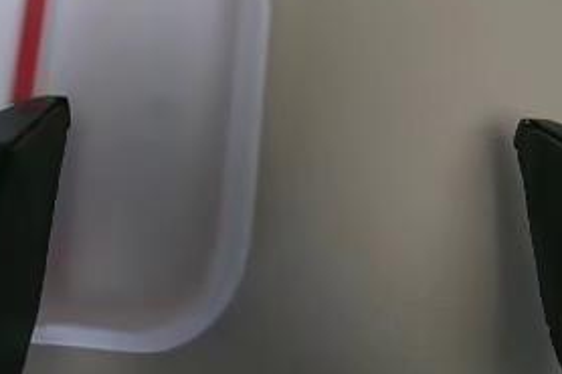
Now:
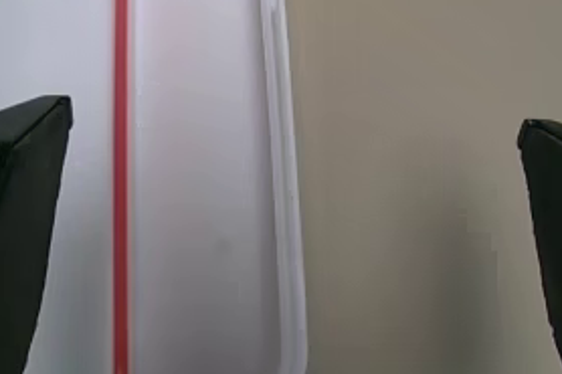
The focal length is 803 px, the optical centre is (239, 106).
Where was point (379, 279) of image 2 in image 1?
out of view
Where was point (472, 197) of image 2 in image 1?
out of view
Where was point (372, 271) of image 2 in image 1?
out of view
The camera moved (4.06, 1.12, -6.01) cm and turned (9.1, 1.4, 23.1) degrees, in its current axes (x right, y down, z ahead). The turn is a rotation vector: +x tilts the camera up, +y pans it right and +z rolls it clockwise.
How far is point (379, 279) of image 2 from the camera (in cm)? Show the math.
Same point in image 1: out of view, so can't triangulate
Depth ≈ 16.8 cm
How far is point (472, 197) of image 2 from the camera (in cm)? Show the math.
Same point in image 1: out of view, so can't triangulate
Depth ≈ 17.1 cm
